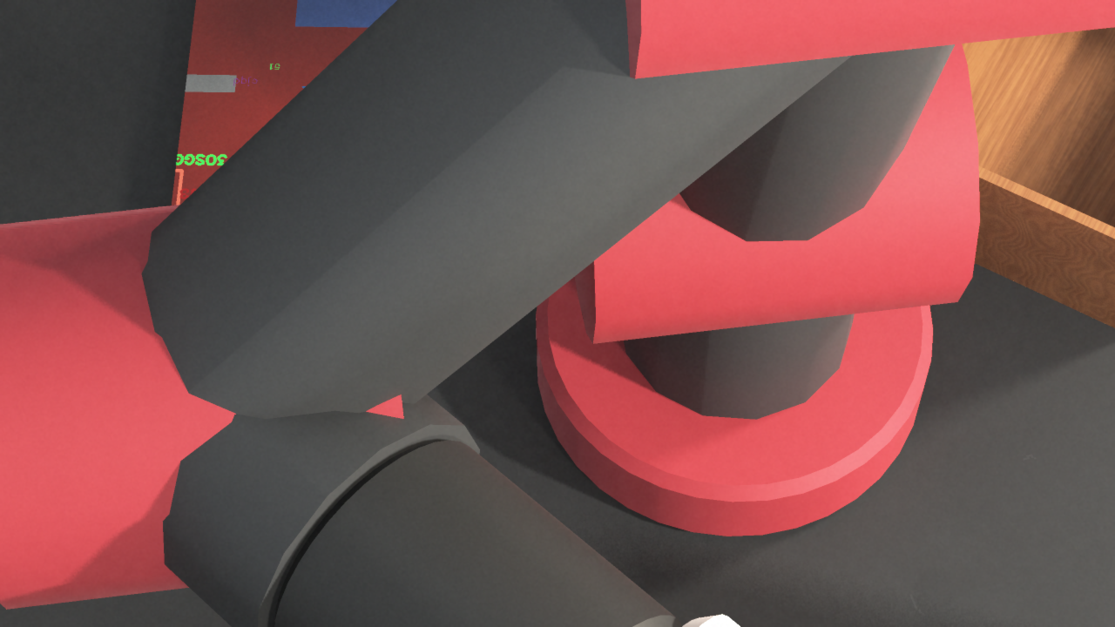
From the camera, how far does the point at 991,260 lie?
2.775ft

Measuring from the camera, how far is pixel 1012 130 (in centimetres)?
87.8

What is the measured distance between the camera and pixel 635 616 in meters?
0.564

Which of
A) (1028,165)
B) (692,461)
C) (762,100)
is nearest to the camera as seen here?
(762,100)

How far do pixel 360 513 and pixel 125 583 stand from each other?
8.2cm

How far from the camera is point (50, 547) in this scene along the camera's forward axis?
59.9 cm

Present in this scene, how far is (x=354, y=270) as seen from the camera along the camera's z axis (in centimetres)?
55.7

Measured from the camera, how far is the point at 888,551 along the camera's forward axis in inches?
31.31

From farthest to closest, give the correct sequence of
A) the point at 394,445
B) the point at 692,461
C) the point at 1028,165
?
the point at 1028,165
the point at 692,461
the point at 394,445

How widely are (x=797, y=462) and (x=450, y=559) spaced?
0.232 m

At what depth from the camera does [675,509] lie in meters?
0.784

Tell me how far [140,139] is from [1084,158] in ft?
1.156

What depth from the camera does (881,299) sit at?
702mm

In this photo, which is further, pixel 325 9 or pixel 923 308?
pixel 325 9

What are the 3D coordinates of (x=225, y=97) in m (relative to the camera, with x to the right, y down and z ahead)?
(-0.124, -0.081, 0.877)

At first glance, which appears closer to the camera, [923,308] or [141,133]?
[923,308]

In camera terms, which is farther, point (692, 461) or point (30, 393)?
point (692, 461)

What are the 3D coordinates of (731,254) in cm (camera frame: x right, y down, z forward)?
(5.0, -1.7, 67.3)

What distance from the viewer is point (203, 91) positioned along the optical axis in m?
0.879

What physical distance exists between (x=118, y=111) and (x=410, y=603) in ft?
1.244

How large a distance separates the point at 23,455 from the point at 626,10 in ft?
0.646

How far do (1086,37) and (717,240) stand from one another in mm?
291

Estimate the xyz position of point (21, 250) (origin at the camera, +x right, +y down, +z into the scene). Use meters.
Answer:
(-0.139, -0.016, 0.609)
